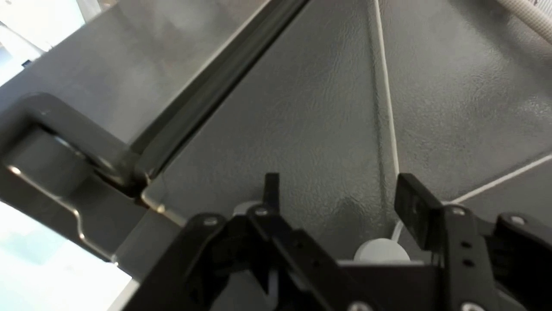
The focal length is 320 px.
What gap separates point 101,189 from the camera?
180 millimetres

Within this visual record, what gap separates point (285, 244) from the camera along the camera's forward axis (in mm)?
95

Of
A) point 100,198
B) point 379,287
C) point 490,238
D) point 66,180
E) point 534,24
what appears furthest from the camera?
point 534,24

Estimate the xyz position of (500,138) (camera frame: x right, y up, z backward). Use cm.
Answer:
(16.8, 1.4, -24.0)

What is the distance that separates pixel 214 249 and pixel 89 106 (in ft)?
0.341

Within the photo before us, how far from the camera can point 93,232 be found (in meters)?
0.175

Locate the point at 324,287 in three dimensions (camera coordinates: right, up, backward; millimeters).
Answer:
(11, -31, -76)

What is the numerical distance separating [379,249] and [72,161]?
165 mm

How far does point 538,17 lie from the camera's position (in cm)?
28.9

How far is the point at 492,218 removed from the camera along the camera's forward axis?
212 millimetres

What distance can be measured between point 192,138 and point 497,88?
24.6cm

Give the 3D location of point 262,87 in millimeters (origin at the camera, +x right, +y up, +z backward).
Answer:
(-10, 42, -198)

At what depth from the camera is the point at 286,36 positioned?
0.713 feet

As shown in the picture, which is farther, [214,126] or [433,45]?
[433,45]

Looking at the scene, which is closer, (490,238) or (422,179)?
(490,238)

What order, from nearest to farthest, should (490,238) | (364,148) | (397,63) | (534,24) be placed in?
(490,238), (364,148), (397,63), (534,24)

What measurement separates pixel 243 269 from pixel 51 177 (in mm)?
107

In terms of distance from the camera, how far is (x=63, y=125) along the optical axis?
0.148 meters

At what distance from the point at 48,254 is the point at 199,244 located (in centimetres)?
151.3

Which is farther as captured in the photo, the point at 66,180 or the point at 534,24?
the point at 534,24

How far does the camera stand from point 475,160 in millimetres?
225

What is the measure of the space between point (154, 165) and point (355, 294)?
13.4cm

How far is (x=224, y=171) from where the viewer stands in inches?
6.79
